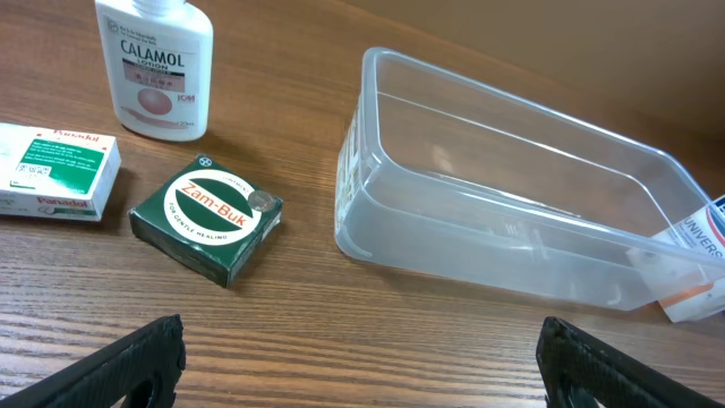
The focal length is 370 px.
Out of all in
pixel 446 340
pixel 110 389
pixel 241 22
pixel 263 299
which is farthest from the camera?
pixel 241 22

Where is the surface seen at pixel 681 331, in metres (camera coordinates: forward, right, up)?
(0.351, 0.307, -0.122)

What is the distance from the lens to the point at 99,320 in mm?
187

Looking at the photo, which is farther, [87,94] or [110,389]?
[87,94]

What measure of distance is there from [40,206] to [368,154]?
18.0cm

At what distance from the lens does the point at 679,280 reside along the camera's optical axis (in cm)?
28.5

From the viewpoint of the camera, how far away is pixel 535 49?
2.041ft

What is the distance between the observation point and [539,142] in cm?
33.2

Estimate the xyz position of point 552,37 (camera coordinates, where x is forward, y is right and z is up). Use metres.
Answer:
(0.608, 0.315, 0.278)

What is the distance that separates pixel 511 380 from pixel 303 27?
433 millimetres

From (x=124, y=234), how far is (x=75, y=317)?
53mm

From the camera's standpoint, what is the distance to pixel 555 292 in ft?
1.003

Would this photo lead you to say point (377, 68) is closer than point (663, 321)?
Yes

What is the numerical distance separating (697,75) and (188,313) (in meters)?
0.907

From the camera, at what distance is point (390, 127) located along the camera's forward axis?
0.312m

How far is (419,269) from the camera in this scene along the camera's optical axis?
0.275 meters

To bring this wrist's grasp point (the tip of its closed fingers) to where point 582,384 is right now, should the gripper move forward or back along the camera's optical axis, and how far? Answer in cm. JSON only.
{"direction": "back", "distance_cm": 1.8}

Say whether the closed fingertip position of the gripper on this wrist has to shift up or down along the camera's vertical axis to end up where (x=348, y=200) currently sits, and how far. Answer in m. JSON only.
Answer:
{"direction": "up", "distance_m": 0.037}

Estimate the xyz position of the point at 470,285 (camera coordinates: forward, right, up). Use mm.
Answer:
(292, 85, -64)

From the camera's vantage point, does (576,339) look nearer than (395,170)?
Yes

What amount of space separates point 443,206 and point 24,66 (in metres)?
0.320

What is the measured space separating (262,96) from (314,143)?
0.070 meters

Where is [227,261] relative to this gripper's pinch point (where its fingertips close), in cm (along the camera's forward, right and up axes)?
(11.1, -7.6, 0.2)

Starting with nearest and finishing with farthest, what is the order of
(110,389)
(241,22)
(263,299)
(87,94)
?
(110,389) → (263,299) → (87,94) → (241,22)

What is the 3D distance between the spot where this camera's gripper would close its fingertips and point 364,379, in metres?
0.140

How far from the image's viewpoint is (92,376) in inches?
2.54

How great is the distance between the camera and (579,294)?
0.307m
